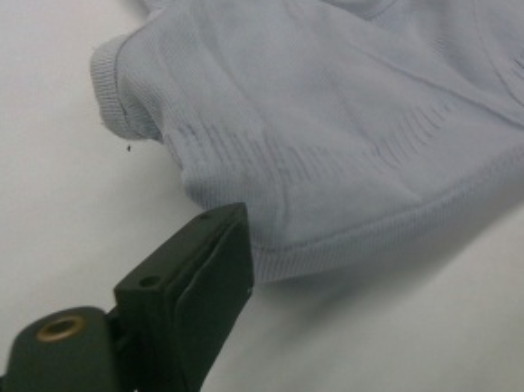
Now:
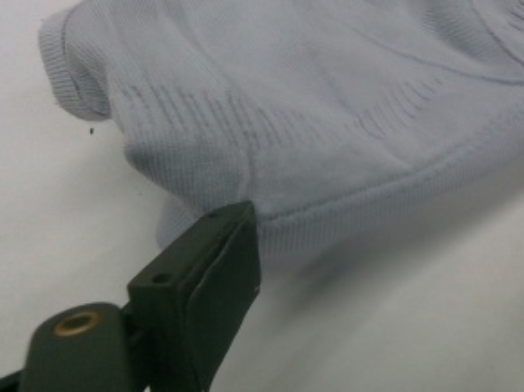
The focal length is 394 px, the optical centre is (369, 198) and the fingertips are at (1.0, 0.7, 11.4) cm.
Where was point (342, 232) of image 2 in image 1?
[360, 256]
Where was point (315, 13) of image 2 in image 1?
[333, 46]
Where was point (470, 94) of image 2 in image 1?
[474, 124]
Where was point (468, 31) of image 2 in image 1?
[477, 66]
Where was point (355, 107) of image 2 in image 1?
[372, 135]
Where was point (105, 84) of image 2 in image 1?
[160, 118]
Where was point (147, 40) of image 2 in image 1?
[192, 75]
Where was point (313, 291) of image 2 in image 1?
[322, 309]
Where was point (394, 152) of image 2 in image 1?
[407, 184]
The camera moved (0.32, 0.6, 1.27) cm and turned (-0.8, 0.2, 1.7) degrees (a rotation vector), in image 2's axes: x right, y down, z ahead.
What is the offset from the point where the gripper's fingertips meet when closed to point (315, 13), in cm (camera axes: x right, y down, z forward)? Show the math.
Same point in image 1: (333, 46)
Lens distortion: small
Corrected for the turn = (333, 46) rotated by (0.8, -0.2, -1.7) degrees = (327, 41)
Parallax in y = 41 - 13 = 28 px
Pixels from centre = 41 - 198 = -157 px
Depth = (focal length · move down - pixels from centre · move ahead) / parallax = (394 · 0.6 - (-157) · 1.27) / 28 = (236.4 - (-199.39)) / 28 = 435.79 / 28 = 15.6 cm
Right of the camera = (x - centre x) · depth / focal length = (315 - 369) · 15.6 / 394 = -2.1 cm
Down from the camera = (y - centre y) · depth / focal length = (13 - 198) · 15.6 / 394 = -7.3 cm
From the fingertips = (right, down, depth) - fingertips = (-2.1, -7.3, 15.6) - (1.0, 0.7, 11.4) = (-3.1, -8.0, 4.2) cm
Would closing now pinch that exact spot? no
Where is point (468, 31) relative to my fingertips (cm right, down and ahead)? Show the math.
Same point in image 1: (477, 66)
Lens distortion: small
Corrected for the turn = (477, 66) rotated by (0.8, -0.2, -1.7) degrees = (472, 57)
Parallax in y = 57 - 31 = 26 px
Pixels from centre = 57 - 198 = -141 px
Depth = (focal length · move down - pixels from centre · move ahead) / parallax = (394 · 0.6 - (-141) · 1.27) / 26 = (236.4 - (-179.07)) / 26 = 415.47 / 26 = 16.0 cm
Right of the camera = (x - centre x) · depth / focal length = (468 - 369) · 16.0 / 394 = 4.0 cm
Down from the camera = (y - centre y) · depth / focal length = (31 - 198) · 16.0 / 394 = -6.8 cm
From the fingertips = (right, down, depth) - fingertips = (4.0, -6.8, 16.0) - (1.0, 0.7, 11.4) = (3.0, -7.5, 4.6) cm
Would closing now pinch that exact spot? no
